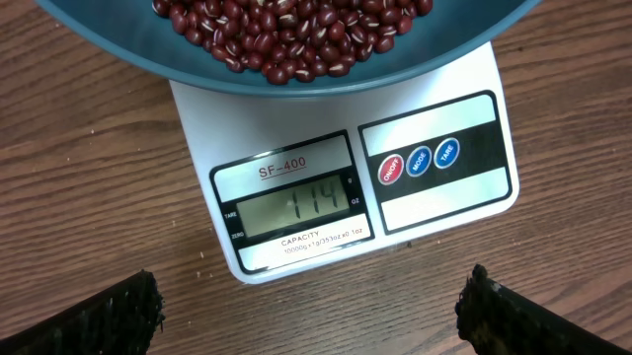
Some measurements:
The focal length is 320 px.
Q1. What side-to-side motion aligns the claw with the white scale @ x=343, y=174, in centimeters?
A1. 1.3 centimeters to the right

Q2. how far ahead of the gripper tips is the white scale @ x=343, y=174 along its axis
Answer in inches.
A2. about 2.7 inches

